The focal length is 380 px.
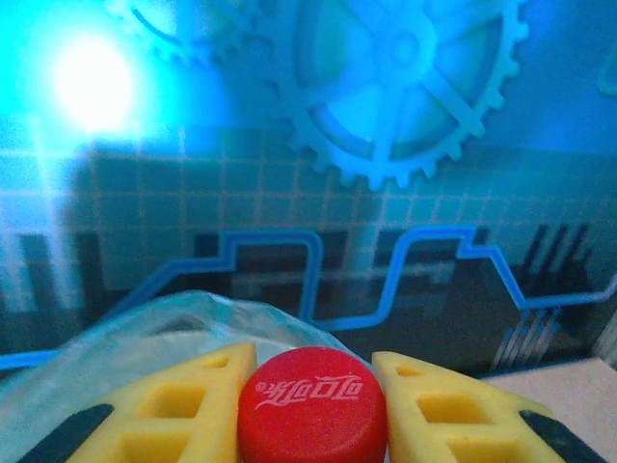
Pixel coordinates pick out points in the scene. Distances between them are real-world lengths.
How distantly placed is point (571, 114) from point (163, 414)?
0.557 metres

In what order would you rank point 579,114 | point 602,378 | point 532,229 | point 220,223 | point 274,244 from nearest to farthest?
point 220,223
point 274,244
point 579,114
point 532,229
point 602,378

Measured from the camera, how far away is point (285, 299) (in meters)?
0.459

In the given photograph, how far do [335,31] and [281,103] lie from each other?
3.14 inches

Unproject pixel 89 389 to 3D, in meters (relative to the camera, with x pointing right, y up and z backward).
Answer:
(-0.118, -0.085, -0.201)

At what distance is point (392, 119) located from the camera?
0.393 metres

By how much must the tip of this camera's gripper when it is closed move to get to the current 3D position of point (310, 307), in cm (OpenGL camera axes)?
(0.2, -6.3, -38.5)

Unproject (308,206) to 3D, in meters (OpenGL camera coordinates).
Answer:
(0.000, 0.026, -0.410)

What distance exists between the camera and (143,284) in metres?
0.391

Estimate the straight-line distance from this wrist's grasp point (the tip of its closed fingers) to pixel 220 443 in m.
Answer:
0.036

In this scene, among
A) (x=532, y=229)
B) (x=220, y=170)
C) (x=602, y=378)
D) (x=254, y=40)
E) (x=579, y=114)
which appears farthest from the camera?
(x=602, y=378)

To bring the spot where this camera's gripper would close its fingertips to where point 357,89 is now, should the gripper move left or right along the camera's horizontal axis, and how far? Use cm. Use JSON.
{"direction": "right", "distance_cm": 4.6}

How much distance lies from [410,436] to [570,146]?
554 millimetres

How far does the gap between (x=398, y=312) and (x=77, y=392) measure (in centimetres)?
42.2

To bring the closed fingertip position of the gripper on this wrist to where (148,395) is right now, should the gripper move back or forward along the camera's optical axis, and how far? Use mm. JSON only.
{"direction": "back", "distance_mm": 25}

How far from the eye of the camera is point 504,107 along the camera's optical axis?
1.406 ft

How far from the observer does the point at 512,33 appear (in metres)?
0.388

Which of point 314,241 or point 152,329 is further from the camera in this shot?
point 314,241

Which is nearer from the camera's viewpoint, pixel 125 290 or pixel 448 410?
pixel 448 410

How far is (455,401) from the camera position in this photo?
70 millimetres

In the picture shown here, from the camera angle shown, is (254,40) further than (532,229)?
No

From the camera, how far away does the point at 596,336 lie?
74.0cm

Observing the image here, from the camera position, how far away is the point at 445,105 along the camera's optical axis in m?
0.405

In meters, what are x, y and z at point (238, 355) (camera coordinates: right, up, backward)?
(-0.015, -0.027, -0.083)

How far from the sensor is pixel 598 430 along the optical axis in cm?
59.2

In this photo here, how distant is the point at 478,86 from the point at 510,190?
0.156m

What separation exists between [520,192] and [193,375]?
0.528 meters
